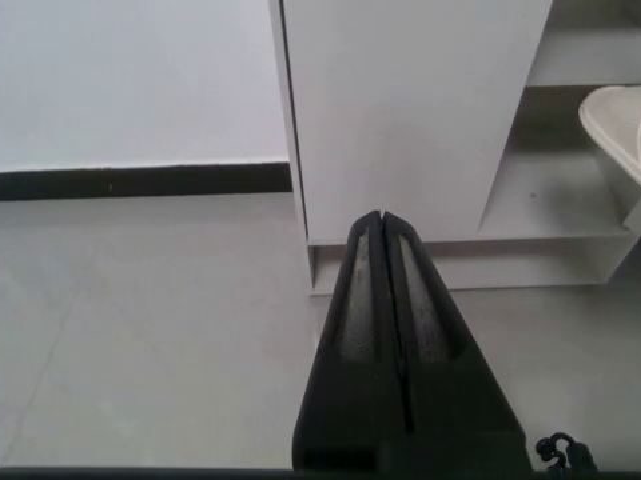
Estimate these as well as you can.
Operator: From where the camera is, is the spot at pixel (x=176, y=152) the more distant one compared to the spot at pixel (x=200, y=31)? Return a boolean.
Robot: True
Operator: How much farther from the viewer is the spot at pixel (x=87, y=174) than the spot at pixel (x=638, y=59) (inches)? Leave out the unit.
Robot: 11.0
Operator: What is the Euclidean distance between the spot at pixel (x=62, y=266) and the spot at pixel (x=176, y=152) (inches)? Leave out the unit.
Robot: 10.0
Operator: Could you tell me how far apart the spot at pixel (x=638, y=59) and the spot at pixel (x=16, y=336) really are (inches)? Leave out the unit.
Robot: 34.3
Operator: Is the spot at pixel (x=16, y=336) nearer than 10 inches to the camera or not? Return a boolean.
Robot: False
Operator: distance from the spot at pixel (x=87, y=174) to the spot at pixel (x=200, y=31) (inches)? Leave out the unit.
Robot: 12.6
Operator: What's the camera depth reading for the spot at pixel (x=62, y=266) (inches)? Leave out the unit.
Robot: 27.7
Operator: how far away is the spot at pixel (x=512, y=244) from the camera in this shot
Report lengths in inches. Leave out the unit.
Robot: 25.9
